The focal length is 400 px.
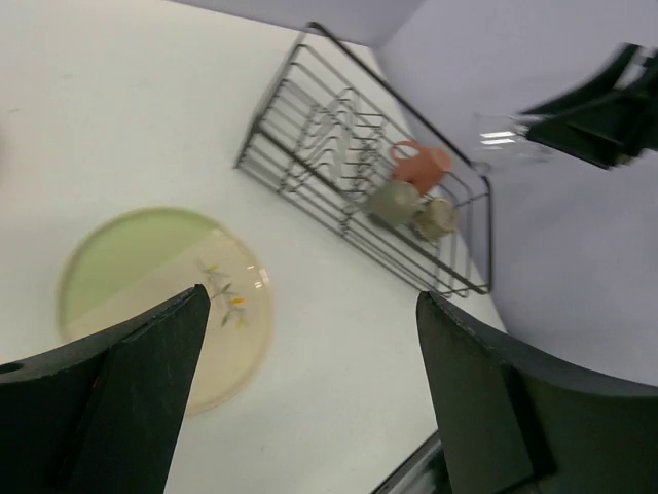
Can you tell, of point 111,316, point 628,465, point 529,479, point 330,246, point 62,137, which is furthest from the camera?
point 330,246

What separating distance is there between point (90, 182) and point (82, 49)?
17.1 centimetres

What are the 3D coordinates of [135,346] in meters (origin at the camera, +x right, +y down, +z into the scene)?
(-0.046, 0.023, 0.095)

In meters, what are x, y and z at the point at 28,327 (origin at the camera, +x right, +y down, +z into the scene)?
(-0.247, 0.065, 0.329)

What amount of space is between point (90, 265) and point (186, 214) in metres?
0.11

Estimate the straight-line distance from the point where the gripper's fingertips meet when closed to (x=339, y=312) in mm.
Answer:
394

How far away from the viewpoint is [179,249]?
42.8 cm

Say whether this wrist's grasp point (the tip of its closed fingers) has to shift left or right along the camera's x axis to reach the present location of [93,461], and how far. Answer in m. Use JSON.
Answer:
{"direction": "left", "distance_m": 0.041}

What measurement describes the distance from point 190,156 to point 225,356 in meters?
0.24

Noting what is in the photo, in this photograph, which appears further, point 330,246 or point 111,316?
point 330,246

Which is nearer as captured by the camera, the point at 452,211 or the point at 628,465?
the point at 628,465

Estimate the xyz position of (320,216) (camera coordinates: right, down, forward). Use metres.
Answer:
(-0.010, -0.047, 0.580)

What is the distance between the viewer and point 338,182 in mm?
631

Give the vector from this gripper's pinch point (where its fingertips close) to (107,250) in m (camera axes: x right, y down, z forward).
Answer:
(-0.206, -0.017, 0.235)

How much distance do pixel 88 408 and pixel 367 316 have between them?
50.2 cm

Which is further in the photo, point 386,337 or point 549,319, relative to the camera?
point 549,319

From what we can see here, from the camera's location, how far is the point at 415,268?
26.26 inches

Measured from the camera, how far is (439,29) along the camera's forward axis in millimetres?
792

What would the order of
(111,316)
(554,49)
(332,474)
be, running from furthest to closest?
(554,49) > (332,474) > (111,316)

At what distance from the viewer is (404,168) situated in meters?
0.65

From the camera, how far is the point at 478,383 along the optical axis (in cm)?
9.1

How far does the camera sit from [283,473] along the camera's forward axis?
1.350 feet

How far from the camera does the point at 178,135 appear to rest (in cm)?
48.7

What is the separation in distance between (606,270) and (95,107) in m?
0.79

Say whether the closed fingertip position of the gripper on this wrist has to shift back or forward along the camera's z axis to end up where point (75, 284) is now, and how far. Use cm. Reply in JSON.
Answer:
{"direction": "forward", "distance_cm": 20.9}

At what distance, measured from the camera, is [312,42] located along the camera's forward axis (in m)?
0.73

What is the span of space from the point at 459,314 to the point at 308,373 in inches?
15.11
